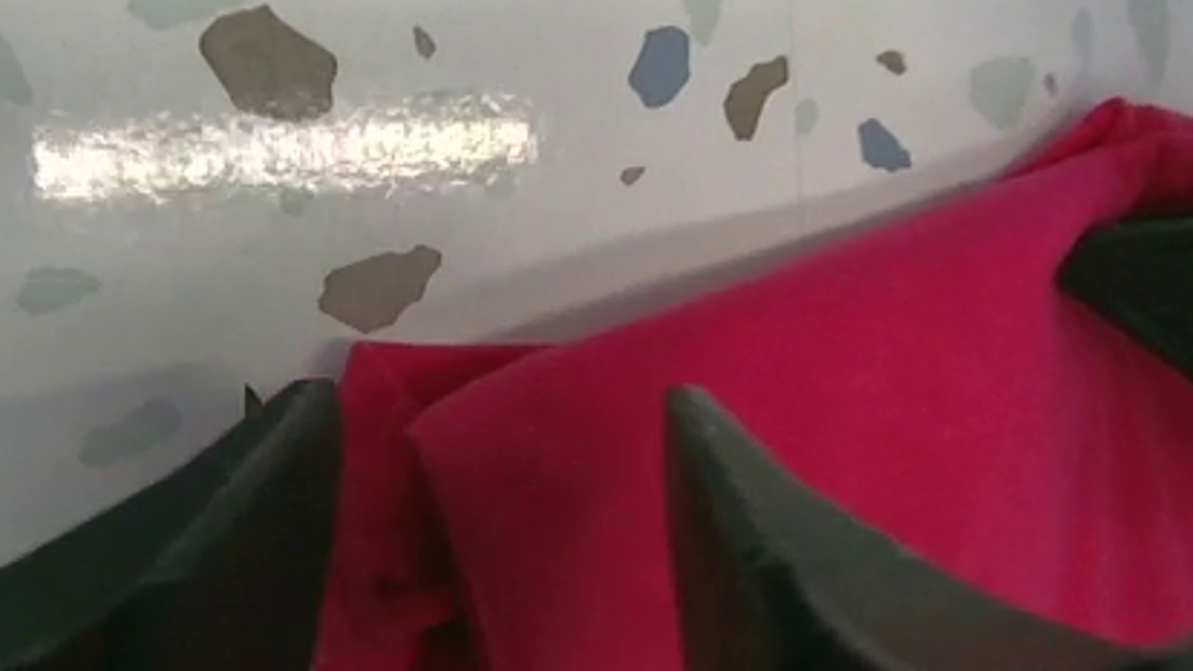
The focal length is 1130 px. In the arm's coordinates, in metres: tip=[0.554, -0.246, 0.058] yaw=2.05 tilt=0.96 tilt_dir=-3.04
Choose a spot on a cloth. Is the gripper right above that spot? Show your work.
Cloth: at (917, 367)
Going straight down, the gripper lands at: (458, 393)
Gap right in the image ≈ 0.087 m
Gap up in the image ≈ 0.000 m
Image right, in the arm's axes = (cos(yaw), sin(yaw)) = (cos(2.05), sin(2.05)) = (-0.461, 0.887)
Image up, in the arm's axes = (-sin(yaw), cos(yaw)) = (-0.887, -0.461)
Move = gap right × image right + gap up × image up = 0.087 × (-0.461, 0.887) + 0.000 × (-0.887, -0.461) = (-0.040, 0.077) m
New position = tip + move = (0.554, -0.246) + (-0.040, 0.077) = (0.514, -0.169) m
Length of the move = √((-0.040)² + 0.077²) = 0.087 m
Lined up (within 0.02 m)? 0.087 ≥ 0.02, so no
